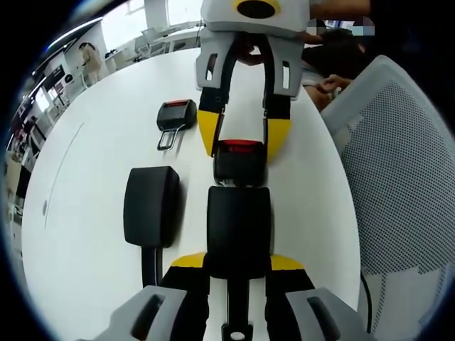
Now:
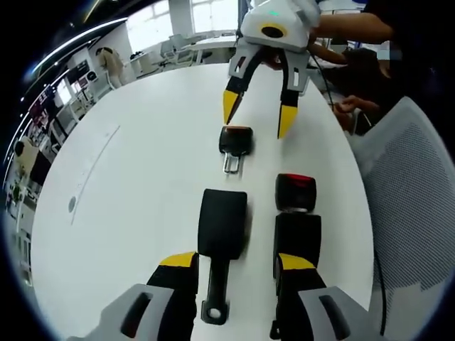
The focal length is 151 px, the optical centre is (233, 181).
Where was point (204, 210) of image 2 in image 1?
[129, 189]
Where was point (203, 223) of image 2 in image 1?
[128, 203]
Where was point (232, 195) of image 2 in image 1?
[157, 169]
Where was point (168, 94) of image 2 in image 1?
[128, 84]
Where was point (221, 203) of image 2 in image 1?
[145, 179]
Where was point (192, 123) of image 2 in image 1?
[141, 107]
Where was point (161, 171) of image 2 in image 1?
[108, 158]
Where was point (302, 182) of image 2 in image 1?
[244, 147]
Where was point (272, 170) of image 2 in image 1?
hidden
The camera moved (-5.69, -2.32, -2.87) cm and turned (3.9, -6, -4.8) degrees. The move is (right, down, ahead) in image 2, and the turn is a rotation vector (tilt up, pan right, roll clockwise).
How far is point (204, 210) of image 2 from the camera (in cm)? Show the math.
In image 1: (129, 189)
Lens distortion: too large to triangulate
Depth by eye ≈ 16.0 cm
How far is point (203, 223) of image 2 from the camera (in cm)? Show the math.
In image 1: (128, 203)
Lens distortion: too large to triangulate
Depth by eye ≈ 15.4 cm
